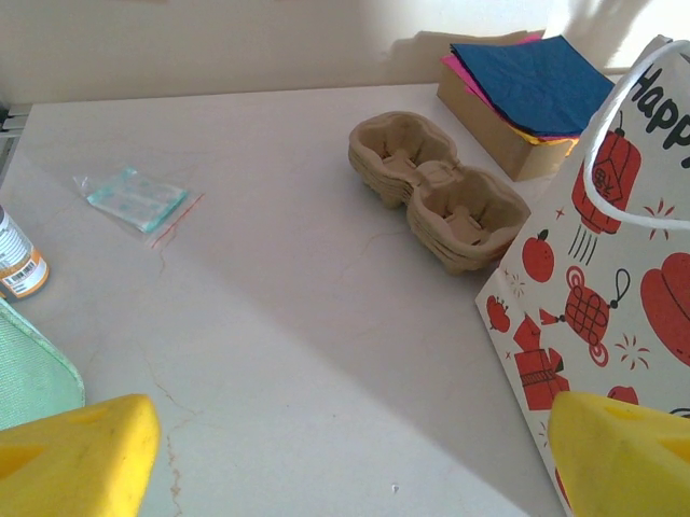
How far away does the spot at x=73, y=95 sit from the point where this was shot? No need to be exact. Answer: 23 inches.
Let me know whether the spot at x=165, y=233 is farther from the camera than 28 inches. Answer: No.
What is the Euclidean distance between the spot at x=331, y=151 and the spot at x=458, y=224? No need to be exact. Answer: 8 inches.
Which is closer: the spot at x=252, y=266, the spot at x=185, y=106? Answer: The spot at x=252, y=266.
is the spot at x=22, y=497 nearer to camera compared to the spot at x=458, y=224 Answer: Yes.
